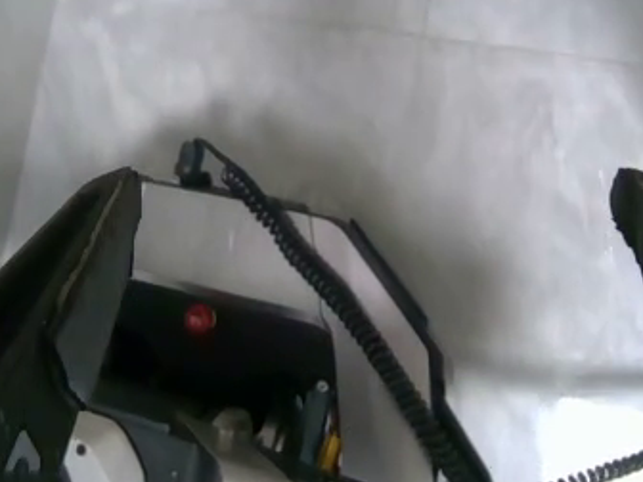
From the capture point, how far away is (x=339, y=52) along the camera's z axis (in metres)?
0.807

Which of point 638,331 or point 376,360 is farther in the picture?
point 638,331

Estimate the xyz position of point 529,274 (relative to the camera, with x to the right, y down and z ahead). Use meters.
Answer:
(0.248, 0.039, 0.746)

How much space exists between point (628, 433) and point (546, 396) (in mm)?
96

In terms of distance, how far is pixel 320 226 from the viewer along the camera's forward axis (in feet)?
1.828

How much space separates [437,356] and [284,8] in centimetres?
51.7

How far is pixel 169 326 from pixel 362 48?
43.4cm

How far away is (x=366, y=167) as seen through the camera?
799mm

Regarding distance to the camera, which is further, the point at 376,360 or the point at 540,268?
the point at 540,268

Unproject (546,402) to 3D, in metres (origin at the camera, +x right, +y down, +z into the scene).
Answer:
(0.264, 0.189, 0.743)

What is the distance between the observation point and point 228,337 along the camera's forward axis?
1.897ft

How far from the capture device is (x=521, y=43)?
745 mm

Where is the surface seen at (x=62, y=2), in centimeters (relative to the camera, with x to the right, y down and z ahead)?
(-38.2, -35.2, 91.1)

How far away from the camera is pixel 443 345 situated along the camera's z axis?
0.774 m

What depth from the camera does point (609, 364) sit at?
72.3cm

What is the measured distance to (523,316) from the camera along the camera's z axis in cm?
74.9

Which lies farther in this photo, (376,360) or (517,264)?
(517,264)

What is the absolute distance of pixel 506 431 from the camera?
2.478ft

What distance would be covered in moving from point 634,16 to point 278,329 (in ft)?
1.804

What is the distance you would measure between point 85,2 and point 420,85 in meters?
0.509

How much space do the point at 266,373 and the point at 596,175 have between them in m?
0.445
